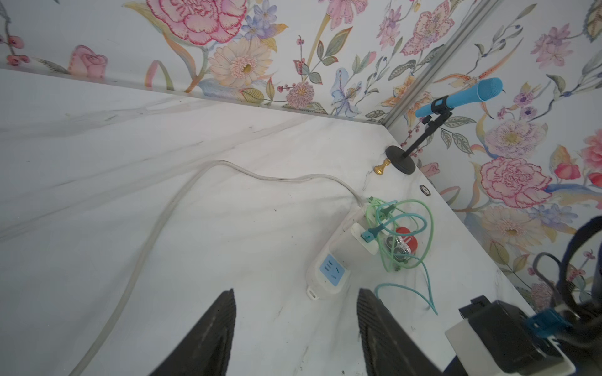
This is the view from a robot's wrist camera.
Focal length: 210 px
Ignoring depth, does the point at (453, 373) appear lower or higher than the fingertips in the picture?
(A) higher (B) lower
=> B
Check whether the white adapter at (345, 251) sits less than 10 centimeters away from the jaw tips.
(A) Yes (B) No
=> B
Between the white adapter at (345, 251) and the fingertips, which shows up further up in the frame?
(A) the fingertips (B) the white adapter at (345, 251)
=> B
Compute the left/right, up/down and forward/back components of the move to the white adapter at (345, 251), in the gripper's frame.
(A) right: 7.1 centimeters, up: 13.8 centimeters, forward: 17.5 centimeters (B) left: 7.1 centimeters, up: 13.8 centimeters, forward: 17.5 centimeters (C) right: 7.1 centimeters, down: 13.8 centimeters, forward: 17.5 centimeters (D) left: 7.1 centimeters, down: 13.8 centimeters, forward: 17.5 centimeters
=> C
